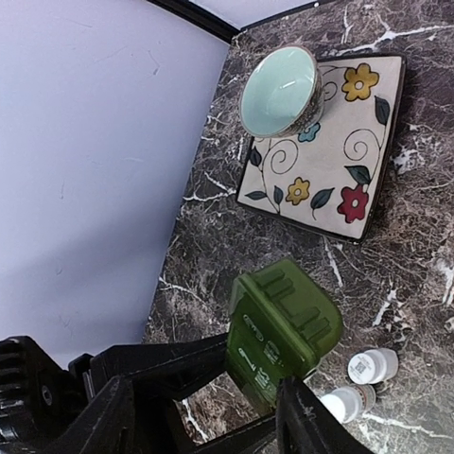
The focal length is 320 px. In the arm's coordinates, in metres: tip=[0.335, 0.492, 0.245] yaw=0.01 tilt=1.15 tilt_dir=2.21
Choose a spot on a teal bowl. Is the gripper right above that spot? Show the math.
Teal bowl: pixel (281, 101)
Going straight down, the gripper lands at: (274, 383)
Error right in the picture ≈ -0.087 m (measured in the arm's xy plane; from this camera angle, the point appears right of the landing spot)
Error up in the picture ≈ 0.293 m
Picture right, in the arm's axes = (cos(yaw), sin(yaw)) = (cos(0.01), sin(0.01)) = (1.000, 0.010)
Picture up, in the arm's axes = (-sin(yaw), cos(yaw)) = (-0.010, 1.000)
Move = error right × picture right + error up × picture up = -0.087 × (1.000, 0.010) + 0.293 × (-0.010, 1.000) = (-0.090, 0.292) m
Goal = tip + move = (0.335, 0.492) + (-0.090, 0.292) = (0.245, 0.784) m
Length of the move = √((-0.090)² + 0.292²) = 0.306 m
Lined up (within 0.02 m)? 0.306 ≥ 0.02, so no
